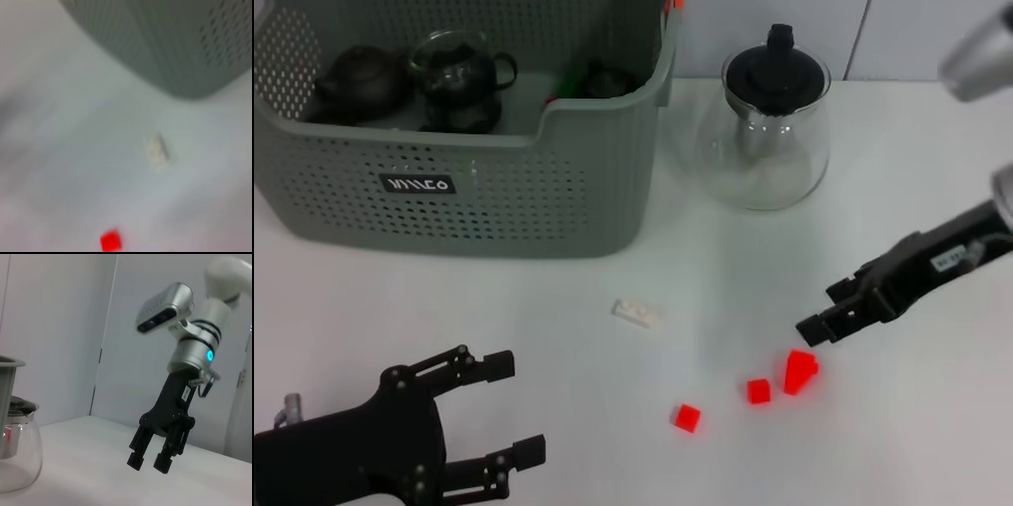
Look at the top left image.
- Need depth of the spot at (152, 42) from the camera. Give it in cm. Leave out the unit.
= 27.2
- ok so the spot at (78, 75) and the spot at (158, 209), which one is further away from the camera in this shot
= spot at (78, 75)
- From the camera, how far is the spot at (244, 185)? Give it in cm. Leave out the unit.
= 27.9
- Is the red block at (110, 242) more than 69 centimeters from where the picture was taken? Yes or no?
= no
